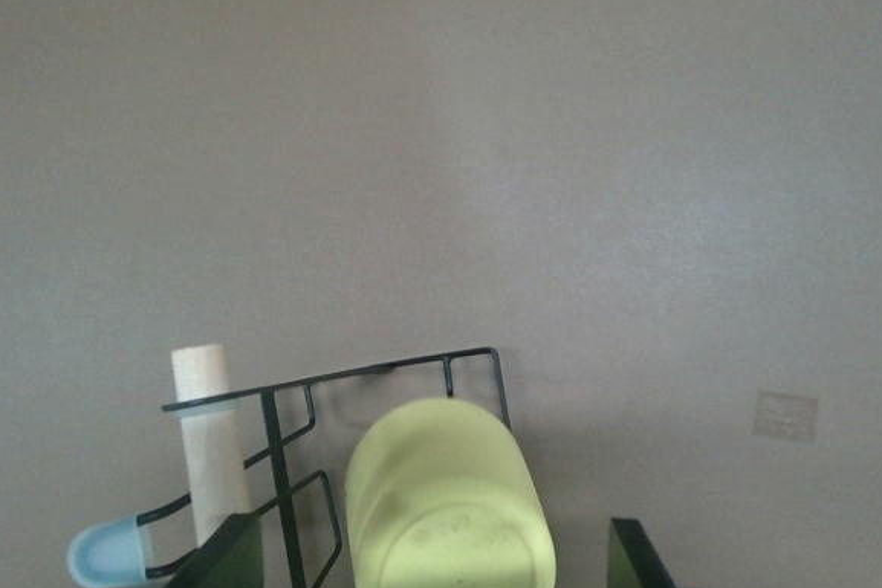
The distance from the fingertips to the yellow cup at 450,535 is 4 mm.
